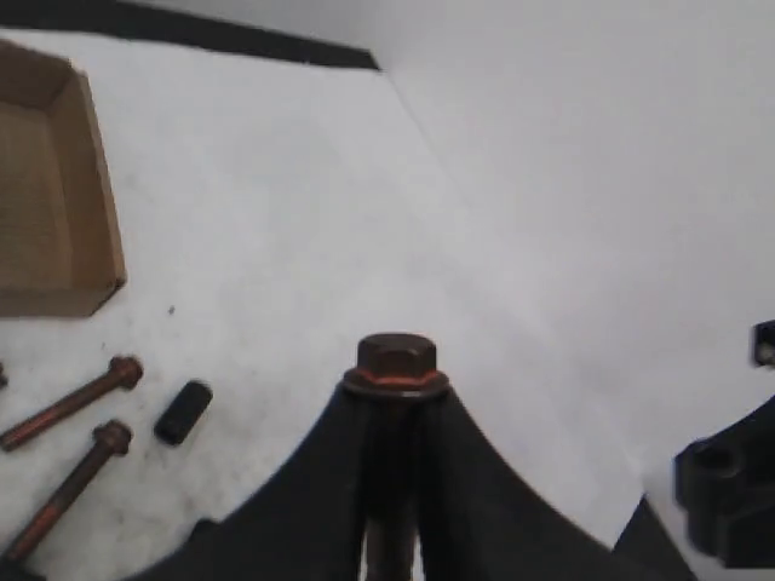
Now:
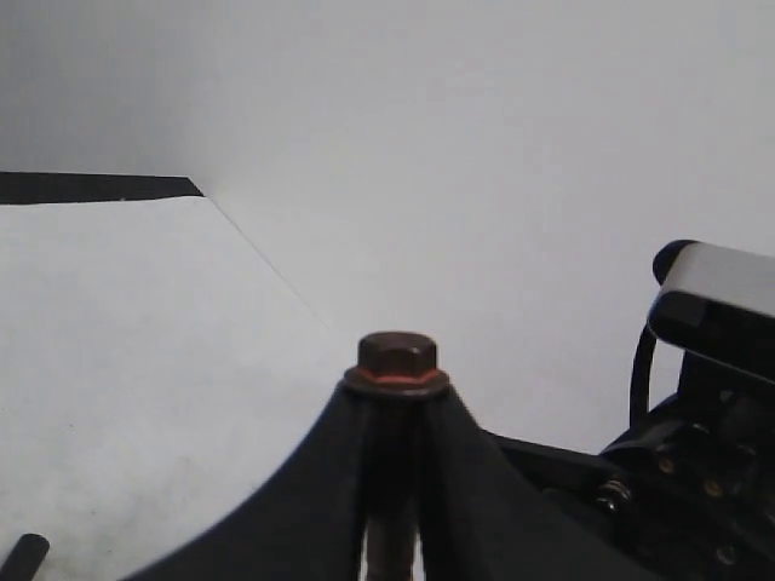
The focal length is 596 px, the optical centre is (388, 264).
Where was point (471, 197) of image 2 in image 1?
[698, 108]
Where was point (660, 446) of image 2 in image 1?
moved
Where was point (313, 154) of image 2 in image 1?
[511, 35]
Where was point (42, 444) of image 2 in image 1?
[215, 296]
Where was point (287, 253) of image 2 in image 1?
[460, 146]
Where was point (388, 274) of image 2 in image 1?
[570, 185]
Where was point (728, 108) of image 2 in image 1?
out of view
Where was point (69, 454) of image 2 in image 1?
[238, 311]
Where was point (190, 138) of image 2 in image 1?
[379, 6]
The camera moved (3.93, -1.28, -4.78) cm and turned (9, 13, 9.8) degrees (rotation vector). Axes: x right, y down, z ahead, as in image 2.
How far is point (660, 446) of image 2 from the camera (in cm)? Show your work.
Same point in image 1: it moved, so can't triangulate
Depth ≈ 17.0 cm
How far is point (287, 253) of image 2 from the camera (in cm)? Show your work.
Same point in image 1: (460, 146)
Lens distortion: small
Without the rotation = (460, 146) rotated by (-9, -13, -9.8) degrees = (312, 242)
Shift in x = 312 - 287 = 25 px
Pixels from centre = 312 - 388 = -76 px
Depth = (focal length * move right - pixels from centre * move ahead) / shift = (596 * 3.93 - (-76) * (-4.78)) / 25 = (2342.28 - 363.28) / 25 = 1979 / 25 = 79.2 cm
